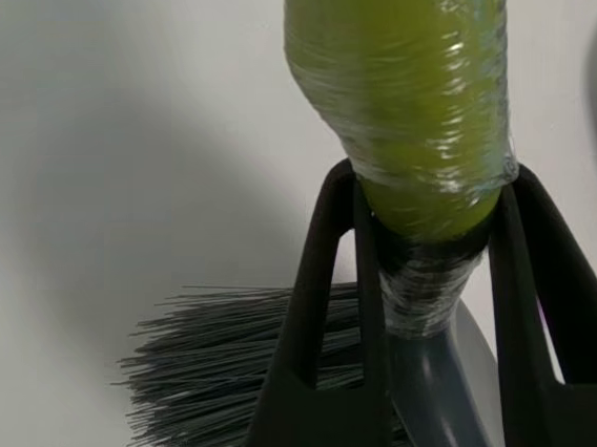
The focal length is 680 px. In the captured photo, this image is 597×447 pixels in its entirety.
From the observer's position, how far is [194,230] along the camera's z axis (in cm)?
23.1

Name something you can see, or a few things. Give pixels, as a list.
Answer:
- brush (384, 30)

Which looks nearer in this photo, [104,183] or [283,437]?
[283,437]

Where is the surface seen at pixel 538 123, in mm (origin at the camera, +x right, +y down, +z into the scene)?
(93, -39, 253)

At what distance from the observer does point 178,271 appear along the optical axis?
0.760ft

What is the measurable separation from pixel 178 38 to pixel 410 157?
0.146 meters

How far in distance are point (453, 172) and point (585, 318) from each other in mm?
27

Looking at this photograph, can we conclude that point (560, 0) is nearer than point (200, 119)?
No

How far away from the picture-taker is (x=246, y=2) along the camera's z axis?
223mm

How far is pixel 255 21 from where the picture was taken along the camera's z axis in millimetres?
224

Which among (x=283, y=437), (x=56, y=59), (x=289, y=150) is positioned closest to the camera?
(x=283, y=437)

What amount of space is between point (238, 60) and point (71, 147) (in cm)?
5.8

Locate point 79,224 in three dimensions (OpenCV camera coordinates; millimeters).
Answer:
(-68, 0, 222)

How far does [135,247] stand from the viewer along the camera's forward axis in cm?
22.7

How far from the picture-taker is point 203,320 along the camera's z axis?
0.233 meters

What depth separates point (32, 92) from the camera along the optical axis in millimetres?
214

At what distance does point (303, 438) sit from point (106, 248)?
0.533 feet

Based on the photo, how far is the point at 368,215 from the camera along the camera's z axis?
0.106 meters
